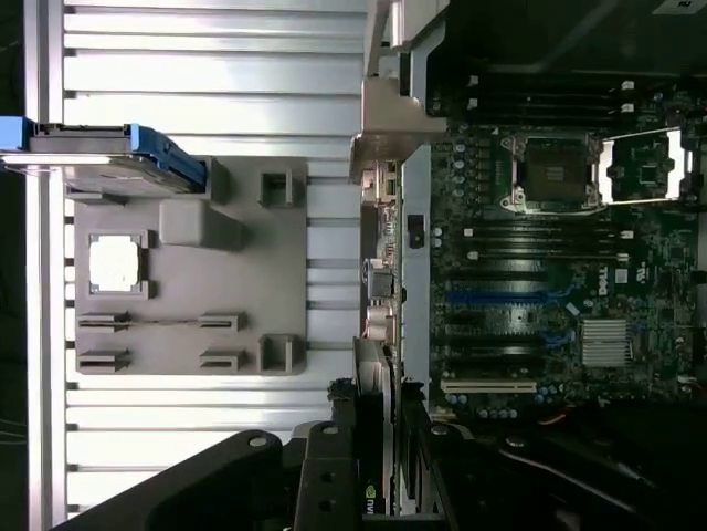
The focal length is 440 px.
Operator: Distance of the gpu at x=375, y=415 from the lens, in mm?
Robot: 137 mm
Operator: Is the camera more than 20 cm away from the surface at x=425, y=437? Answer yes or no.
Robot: No
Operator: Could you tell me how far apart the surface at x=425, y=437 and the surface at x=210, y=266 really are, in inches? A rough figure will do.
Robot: 14 in
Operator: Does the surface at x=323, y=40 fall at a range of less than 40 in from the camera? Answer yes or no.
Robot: Yes
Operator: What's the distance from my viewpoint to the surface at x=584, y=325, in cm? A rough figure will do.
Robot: 40 cm
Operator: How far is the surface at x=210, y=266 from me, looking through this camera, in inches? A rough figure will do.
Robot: 16 in
